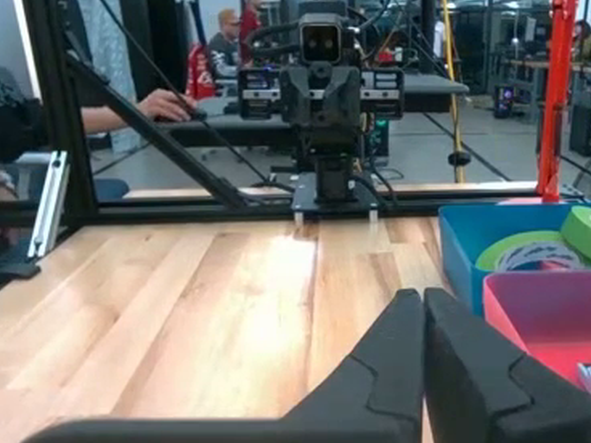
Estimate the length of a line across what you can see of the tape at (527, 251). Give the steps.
Real span ≈ 8.6 cm
Edges: (483, 252), (570, 249)
Span in pixels = √((570 - 483)² + (252 - 249)²) = 87 px
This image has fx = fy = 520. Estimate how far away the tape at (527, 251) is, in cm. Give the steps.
Depth = focal length · real span / span in pixels = 520 · 8.6 / 87 = 51.4 cm
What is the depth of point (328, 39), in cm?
57.4
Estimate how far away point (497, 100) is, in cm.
600.5
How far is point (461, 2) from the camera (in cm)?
535.9
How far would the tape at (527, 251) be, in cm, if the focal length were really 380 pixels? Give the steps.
Depth = focal length · real span / span in pixels = 380 · 8.6 / 87 = 37.6 cm
